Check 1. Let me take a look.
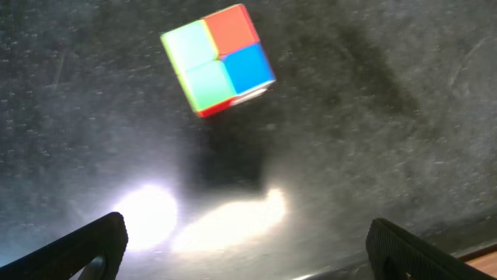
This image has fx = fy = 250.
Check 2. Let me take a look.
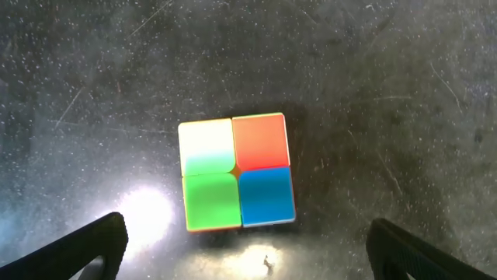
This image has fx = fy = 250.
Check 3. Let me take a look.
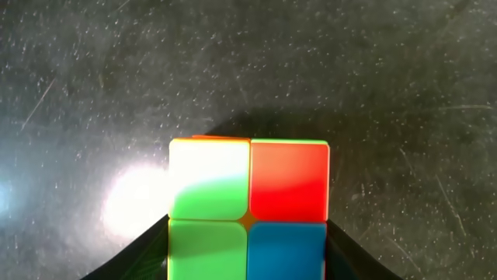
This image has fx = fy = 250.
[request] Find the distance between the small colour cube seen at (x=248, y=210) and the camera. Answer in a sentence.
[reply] In this image, the depth of the small colour cube seen at (x=248, y=210) is roughly 0.082 metres.
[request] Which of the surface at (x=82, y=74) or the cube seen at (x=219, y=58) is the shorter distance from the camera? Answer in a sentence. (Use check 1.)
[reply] Comparing how far the surface at (x=82, y=74) and the cube seen at (x=219, y=58) are from the camera, the nearer is the cube seen at (x=219, y=58).
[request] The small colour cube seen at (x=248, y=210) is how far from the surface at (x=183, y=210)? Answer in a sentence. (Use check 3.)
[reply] The surface at (x=183, y=210) and the small colour cube seen at (x=248, y=210) are 0.021 metres apart.
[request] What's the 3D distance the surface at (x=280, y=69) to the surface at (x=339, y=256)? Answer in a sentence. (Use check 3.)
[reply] Taking depth into account, the surface at (x=280, y=69) and the surface at (x=339, y=256) are 0.090 metres apart.
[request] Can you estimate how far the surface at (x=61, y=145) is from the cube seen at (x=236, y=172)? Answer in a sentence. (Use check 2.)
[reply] The real-world distance between the cube seen at (x=236, y=172) and the surface at (x=61, y=145) is approximately 0.129 metres.
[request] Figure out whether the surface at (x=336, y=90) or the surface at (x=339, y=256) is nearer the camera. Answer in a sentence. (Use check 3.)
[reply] The nearer to the camera, of the surface at (x=339, y=256) and the surface at (x=336, y=90), is the surface at (x=339, y=256).
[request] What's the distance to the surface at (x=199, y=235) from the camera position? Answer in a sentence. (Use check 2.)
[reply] The estimated depth of the surface at (x=199, y=235) from the camera is 0.165 metres.
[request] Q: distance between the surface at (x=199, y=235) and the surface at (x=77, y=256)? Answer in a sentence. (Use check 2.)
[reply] The direct distance between the surface at (x=199, y=235) and the surface at (x=77, y=256) works out to 0.099 metres.
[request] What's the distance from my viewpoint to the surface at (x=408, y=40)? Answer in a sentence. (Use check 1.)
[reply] The surface at (x=408, y=40) has a depth from the camera of 0.198 metres.
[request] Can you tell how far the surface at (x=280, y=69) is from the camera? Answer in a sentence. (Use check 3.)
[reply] The distance between the lens and the surface at (x=280, y=69) is 0.127 metres.
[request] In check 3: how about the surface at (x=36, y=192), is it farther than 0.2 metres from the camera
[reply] No.
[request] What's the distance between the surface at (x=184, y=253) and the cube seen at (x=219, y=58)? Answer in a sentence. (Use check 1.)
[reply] As the crow flies, the surface at (x=184, y=253) to the cube seen at (x=219, y=58) is 0.148 metres.
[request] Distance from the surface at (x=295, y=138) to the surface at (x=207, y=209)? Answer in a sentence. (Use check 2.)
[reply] A string stretched from the surface at (x=207, y=209) to the surface at (x=295, y=138) would measure 0.078 metres.
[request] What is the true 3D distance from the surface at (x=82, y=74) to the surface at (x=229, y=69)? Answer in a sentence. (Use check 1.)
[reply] Between the surface at (x=82, y=74) and the surface at (x=229, y=69), the distance is 0.115 metres.
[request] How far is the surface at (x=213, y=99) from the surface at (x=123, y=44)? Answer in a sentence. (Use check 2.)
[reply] A string stretched from the surface at (x=213, y=99) to the surface at (x=123, y=44) would measure 0.073 metres.
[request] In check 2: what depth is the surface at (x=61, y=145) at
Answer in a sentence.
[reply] From the lens, the surface at (x=61, y=145) is about 0.168 metres away.
